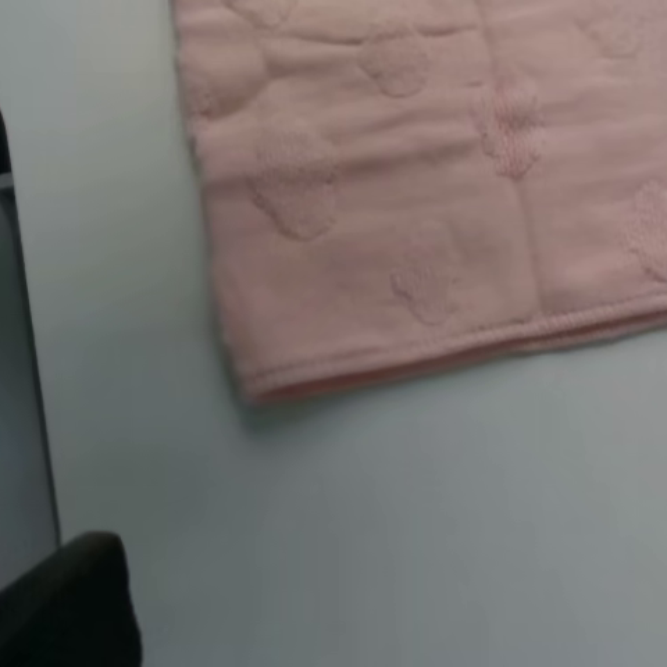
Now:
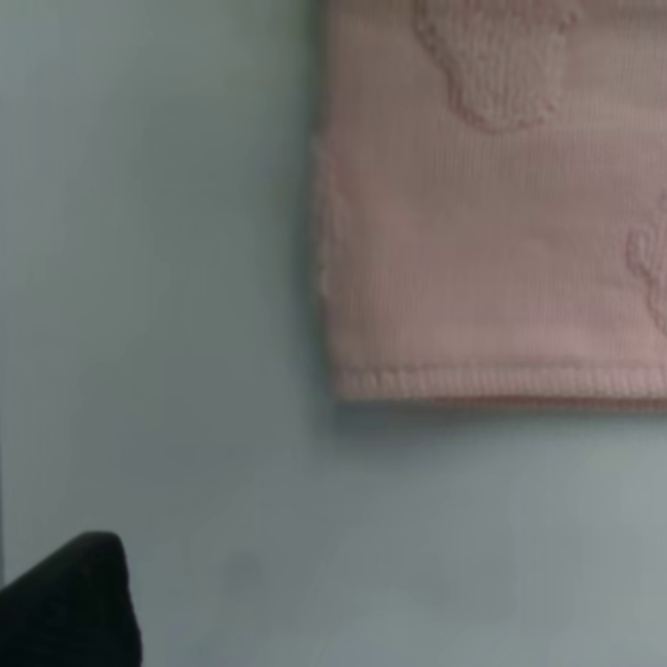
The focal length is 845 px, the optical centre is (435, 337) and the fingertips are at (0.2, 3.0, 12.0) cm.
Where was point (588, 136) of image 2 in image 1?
[357, 230]
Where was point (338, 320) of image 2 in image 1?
[236, 355]
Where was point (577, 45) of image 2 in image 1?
[339, 188]
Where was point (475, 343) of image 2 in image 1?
[316, 350]
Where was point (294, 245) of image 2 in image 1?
[207, 322]
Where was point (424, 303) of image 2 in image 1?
[283, 334]
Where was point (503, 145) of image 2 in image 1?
[311, 245]
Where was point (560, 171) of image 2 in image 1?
[346, 250]
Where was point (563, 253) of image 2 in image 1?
[357, 294]
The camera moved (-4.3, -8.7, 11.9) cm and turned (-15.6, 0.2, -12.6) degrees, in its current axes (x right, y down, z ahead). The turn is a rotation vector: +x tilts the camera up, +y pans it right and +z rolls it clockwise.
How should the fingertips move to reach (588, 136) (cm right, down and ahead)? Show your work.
Same point in image 1: (357, 230)
Lens distortion: small
With the camera's turn undone = (357, 230) rotated by (15.6, -0.2, 12.6) degrees = (402, -33)
Disparity in x = 402 − 588 = -186 px
Pixels from centre = 402 − 435 = -33 px
Depth = (focal length × move right − pixels from centre × move ahead) / disparity = (845 × (-4.3) − (-33) × 11.9) / (-186) = (-3633.5 − (-392.7)) / (-186) = -3240.8 / (-186) = 17.4 cm
Right of the camera = (x − centre x) × depth / focal length = (588 − 435) × 17.4 / 845 = 3.2 cm
Down from the camera = (y − centre y) × depth / focal length = (136 − 337) × 17.4 / 845 = -4.1 cm
From the fingertips = (right, down, depth) − fingertips = (3.2, -4.1, 17.4) − (0.2, 3.0, 12.0) = (3.0, -7.1, 5.4) cm
Between the fingers? no
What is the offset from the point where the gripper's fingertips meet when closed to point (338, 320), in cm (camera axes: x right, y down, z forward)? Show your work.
Same point in image 1: (236, 355)
Lens distortion: small
With the camera's turn undone = (236, 355) rotated by (15.6, -0.2, 12.6) degrees = (252, 75)
Disparity in y = 75 − 320 = -245 px
Pixels from centre = 75 − 337 = -262 px
Depth = (focal length × move down − pixels from centre × move ahead) / disparity = (845 × (-8.7) − (-262) × 11.9) / (-245) = (-7351.5 − (-3117.8)) / (-245) = -4233.7 / (-245) = 17.3 cm
Right of the camera = (x − centre x) × depth / focal length = (338 − 435) × 17.3 / 845 = -2.0 cm
Down from the camera = (y − centre y) × depth / focal length = (320 − 337) × 17.3 / 845 = -0.3 cm
From the fingertips = (right, down, depth) − fingertips = (-2.0, -0.3, 17.3) − (0.2, 3.0, 12.0) = (-2.2, -3.3, 5.3) cm
Between the fingers? no
